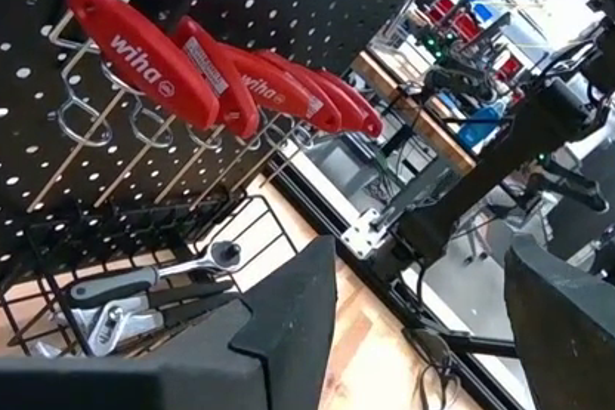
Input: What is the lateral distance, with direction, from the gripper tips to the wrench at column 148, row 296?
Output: The lateral shift required before the jaws line up with the wrench at column 148, row 296 is 21 centimeters to the left.
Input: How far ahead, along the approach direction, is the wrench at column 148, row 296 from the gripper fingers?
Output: In the pointing direction, the distance still to close between the jaws and the wrench at column 148, row 296 is 26 centimeters.
